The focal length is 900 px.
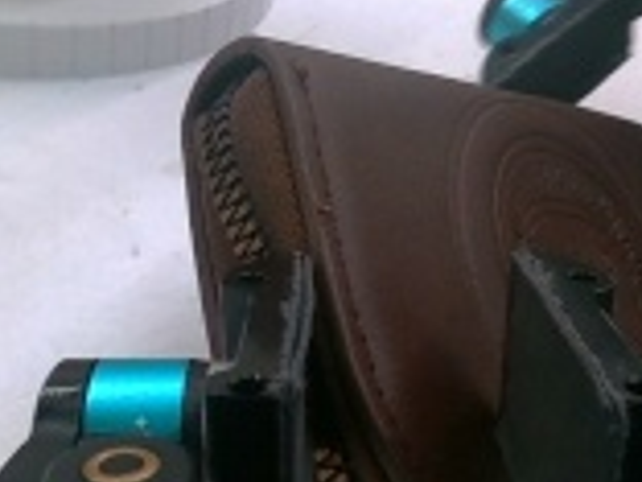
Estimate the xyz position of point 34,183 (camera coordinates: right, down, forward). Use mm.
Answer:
(-64, -13, 204)

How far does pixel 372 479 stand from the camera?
94mm

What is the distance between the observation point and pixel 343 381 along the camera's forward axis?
0.319 feet

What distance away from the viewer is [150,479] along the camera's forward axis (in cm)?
6.8

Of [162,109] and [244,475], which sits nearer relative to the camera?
[244,475]

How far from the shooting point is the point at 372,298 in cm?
10.3

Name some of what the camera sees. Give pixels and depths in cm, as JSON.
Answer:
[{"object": "pouch", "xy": [425, 216], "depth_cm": 11.8}]

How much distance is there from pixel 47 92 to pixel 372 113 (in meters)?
0.136

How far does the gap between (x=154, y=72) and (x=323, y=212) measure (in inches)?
6.19

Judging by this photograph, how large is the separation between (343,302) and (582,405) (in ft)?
0.103

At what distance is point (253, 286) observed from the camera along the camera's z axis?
101 mm

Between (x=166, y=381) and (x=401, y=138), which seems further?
(x=401, y=138)

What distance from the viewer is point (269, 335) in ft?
0.276

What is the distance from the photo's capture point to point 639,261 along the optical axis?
15.2 cm

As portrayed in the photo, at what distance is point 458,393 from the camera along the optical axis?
10.4 cm

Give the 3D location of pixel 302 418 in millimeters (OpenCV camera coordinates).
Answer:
(-2, 17, 82)

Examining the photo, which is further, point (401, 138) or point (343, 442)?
point (401, 138)
